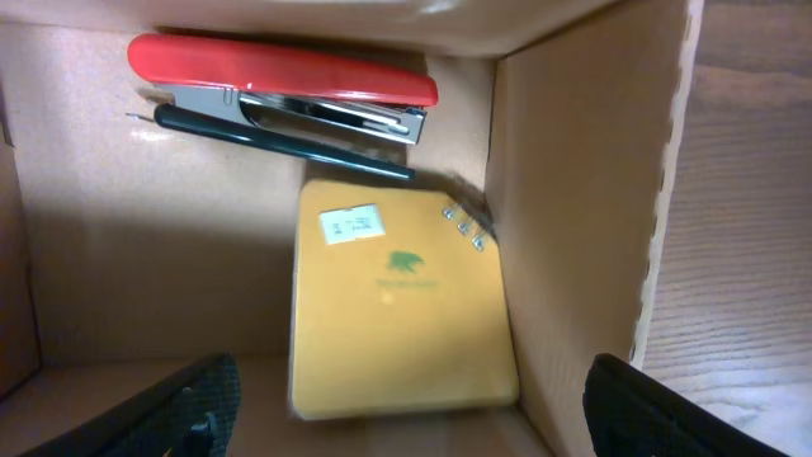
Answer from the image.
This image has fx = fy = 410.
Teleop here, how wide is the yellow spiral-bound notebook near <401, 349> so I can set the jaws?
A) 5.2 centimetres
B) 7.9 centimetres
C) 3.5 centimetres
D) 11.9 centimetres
B
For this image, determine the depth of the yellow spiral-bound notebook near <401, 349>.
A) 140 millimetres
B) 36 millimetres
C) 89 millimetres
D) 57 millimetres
A
